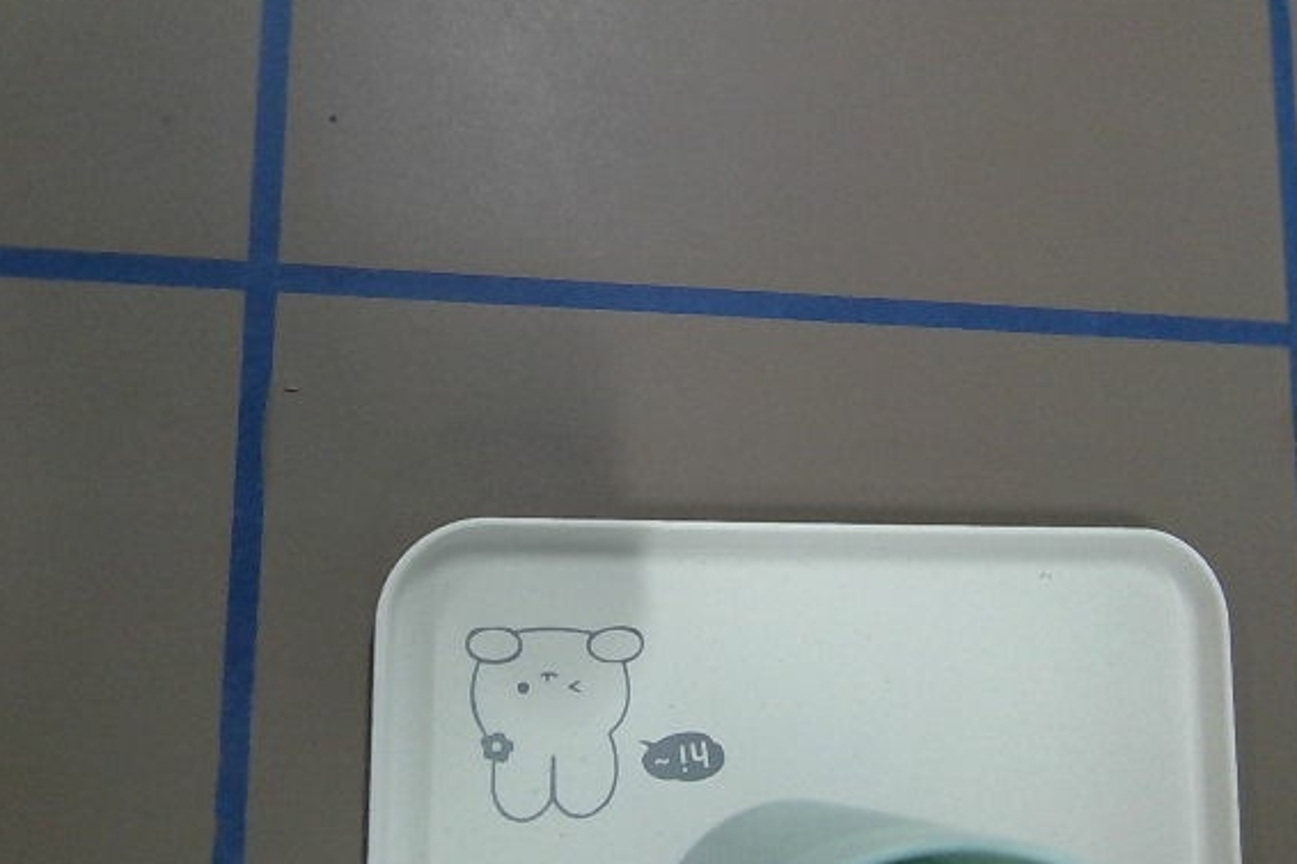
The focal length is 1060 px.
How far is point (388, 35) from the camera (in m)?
0.356
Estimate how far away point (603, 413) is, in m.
0.354
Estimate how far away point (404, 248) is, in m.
0.349
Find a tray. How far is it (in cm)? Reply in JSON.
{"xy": [945, 638], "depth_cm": 36.0}
